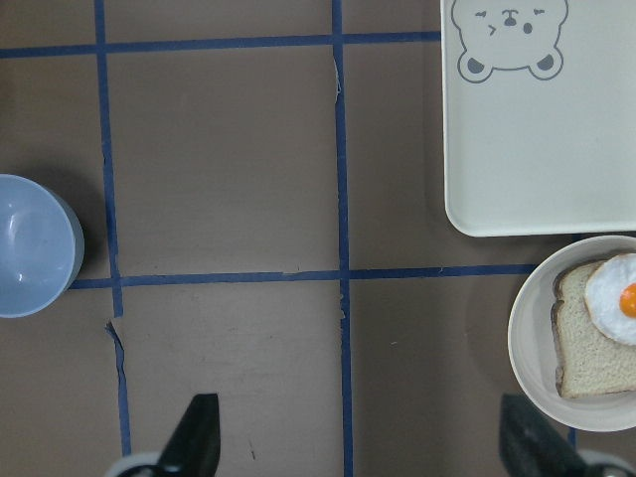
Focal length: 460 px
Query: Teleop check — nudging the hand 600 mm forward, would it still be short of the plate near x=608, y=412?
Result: no
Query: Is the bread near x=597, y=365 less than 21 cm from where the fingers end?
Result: no
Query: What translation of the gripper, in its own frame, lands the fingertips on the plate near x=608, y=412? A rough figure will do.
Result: 0.29 m right; 0.15 m down; 0.30 m forward
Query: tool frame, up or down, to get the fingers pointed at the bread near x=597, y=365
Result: down
